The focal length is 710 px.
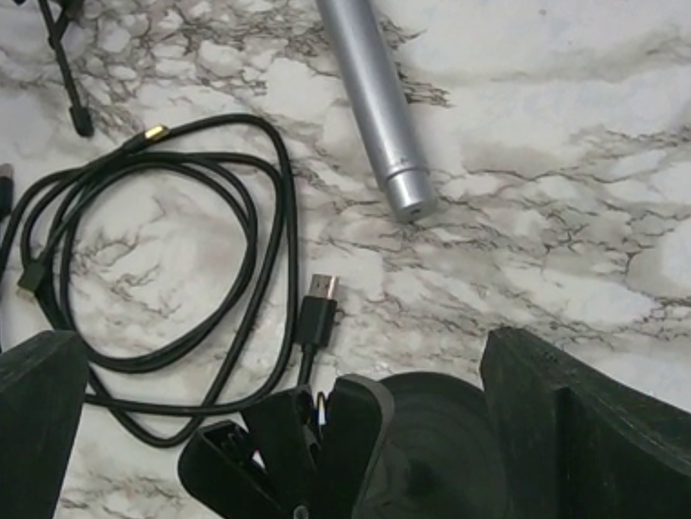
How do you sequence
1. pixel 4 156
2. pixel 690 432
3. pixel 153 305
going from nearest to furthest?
pixel 690 432
pixel 153 305
pixel 4 156

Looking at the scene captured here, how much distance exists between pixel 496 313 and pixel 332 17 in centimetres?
20.3

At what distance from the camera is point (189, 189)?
45.9cm

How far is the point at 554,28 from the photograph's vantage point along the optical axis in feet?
1.419

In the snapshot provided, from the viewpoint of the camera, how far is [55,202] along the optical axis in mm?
481

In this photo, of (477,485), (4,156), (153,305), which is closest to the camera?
(477,485)

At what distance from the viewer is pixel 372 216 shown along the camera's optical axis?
0.422 m

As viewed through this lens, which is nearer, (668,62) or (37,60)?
(668,62)

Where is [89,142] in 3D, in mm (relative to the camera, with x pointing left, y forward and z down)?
(181, 493, -83)

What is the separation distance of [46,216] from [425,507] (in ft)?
1.032

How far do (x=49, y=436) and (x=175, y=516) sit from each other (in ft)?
0.958

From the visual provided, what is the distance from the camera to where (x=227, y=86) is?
0.479 m

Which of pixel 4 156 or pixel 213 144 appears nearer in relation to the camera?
pixel 213 144

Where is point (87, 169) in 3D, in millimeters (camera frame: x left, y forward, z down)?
(174, 472, -61)

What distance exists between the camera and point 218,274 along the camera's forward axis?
434mm

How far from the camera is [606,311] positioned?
37.3 cm

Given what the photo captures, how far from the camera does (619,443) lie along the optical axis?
3.50 inches

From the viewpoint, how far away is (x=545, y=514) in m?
0.117

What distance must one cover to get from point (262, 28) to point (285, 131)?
3.39 inches

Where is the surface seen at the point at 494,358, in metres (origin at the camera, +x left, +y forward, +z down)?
(-0.031, 0.149, 0.020)

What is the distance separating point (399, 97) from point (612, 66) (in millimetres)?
124

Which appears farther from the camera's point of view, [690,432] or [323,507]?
[323,507]

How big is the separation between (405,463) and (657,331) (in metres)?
0.143
